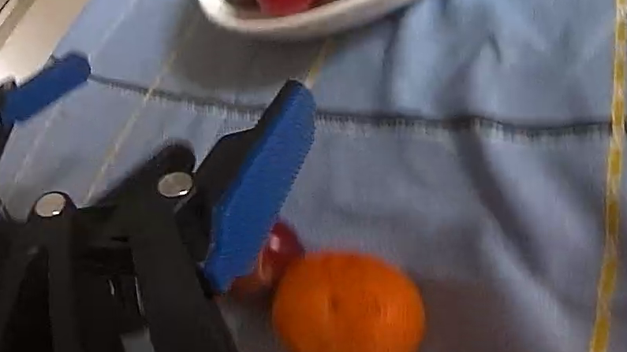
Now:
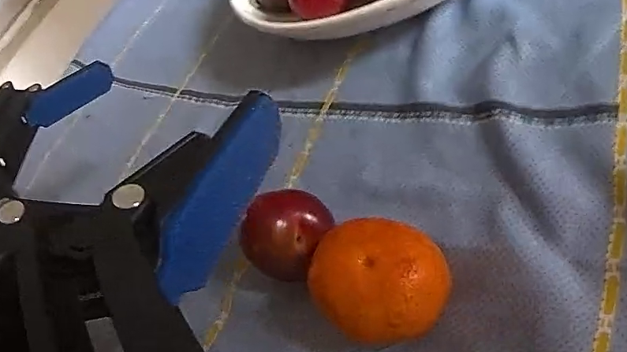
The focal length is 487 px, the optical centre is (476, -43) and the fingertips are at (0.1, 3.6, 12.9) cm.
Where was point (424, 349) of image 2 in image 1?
out of view
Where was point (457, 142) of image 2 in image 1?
[434, 157]
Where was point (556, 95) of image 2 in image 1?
[542, 105]
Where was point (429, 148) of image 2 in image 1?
[404, 164]
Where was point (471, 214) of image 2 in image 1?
[449, 241]
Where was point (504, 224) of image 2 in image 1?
[485, 254]
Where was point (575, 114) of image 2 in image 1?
[563, 127]
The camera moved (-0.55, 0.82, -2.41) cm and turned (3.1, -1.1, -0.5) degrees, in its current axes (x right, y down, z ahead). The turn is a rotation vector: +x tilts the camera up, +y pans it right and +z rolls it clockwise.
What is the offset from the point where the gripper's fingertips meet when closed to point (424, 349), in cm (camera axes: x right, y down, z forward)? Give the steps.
Same point in image 1: out of view, so can't triangulate
Depth ≈ 12.4 cm
Right of the camera ≈ -1.8 cm
Down from the camera ≈ 13.3 cm
Offset = (right, down, depth) - fingertips = (-1.8, 13.3, 12.4) - (0.1, 3.6, 12.9) = (-1.9, 9.7, -0.5) cm
Would the fingertips close on that exact spot? no
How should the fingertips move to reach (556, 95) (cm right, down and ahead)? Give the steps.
Same point in image 1: (542, 105)
Lens distortion: small
With the camera's turn undone = (542, 105) rotated by (-3.1, 1.1, 0.5) degrees = (551, 135)
Disparity in y = 135 - 95 = 40 px
Pixels from centre = 135 - (-43) = 178 px
Depth = (focal length * move down - pixels from centre * move ahead) / disparity = (487 * 0.82 - 178 * (-2.41)) / 40 = (399.34 - (-428.98)) / 40 = 828.32 / 40 = 20.7 cm
Right of the camera ≈ 3.5 cm
Down from the camera ≈ 6.1 cm
Offset = (right, down, depth) - fingertips = (3.5, 6.1, 20.7) - (0.1, 3.6, 12.9) = (3.4, 2.5, 7.8) cm
Would the fingertips close on that exact spot? no
